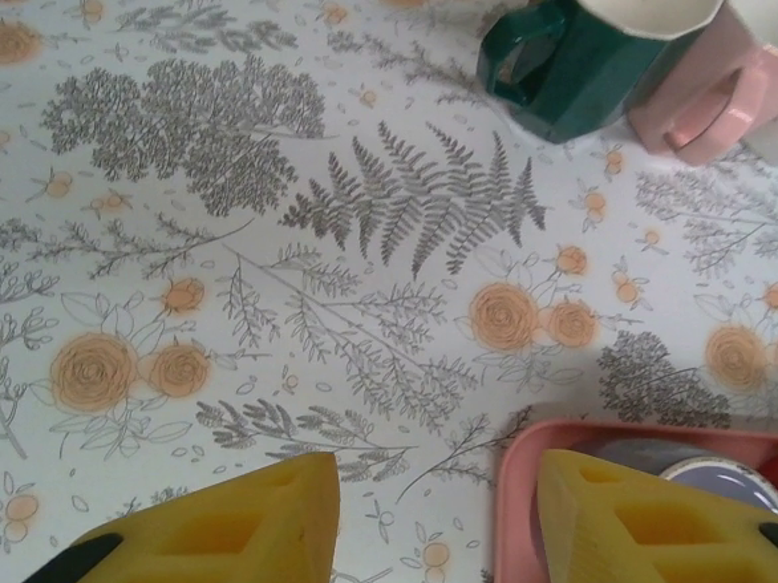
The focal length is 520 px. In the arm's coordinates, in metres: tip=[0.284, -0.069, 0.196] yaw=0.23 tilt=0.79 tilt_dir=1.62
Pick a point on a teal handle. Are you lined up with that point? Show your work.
Teal handle: at (521, 25)
Going straight down, the gripper lands at: (375, 462)
Offset right in the picture: about 0.054 m
Offset up in the picture: about 0.188 m
Picture right, in the arm's axes = (cos(yaw), sin(yaw)) = (cos(0.23), sin(0.23)) = (0.974, 0.228)
Picture up, in the arm's axes = (-sin(yaw), cos(yaw)) = (-0.228, 0.974)
Move = offset right * picture right + offset up * picture up = 0.054 * (0.974, 0.228) + 0.188 * (-0.228, 0.974) = (0.010, 0.195) m
New position = tip + move = (0.284, -0.069) + (0.010, 0.195) = (0.294, 0.126) m
Length of the move = sqrt(0.010^2 + 0.195^2) = 0.195 m
Lined up (within 0.02 m)? 0.195 >= 0.02, so no
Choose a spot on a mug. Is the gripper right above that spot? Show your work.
Mug: at (576, 51)
Going straight down, the gripper lands at: (375, 462)
Offset right in the picture: about 0.086 m
Offset up in the picture: about 0.187 m
Picture right, in the arm's axes = (cos(yaw), sin(yaw)) = (cos(0.23), sin(0.23)) = (0.974, 0.228)
Picture up, in the arm's axes = (-sin(yaw), cos(yaw)) = (-0.228, 0.974)
Move = offset right * picture right + offset up * picture up = 0.086 * (0.974, 0.228) + 0.187 * (-0.228, 0.974) = (0.041, 0.202) m
New position = tip + move = (0.284, -0.069) + (0.041, 0.202) = (0.325, 0.133) m
Length of the move = sqrt(0.041^2 + 0.202^2) = 0.206 m
Lined up (within 0.02 m)? 0.206 >= 0.02, so no
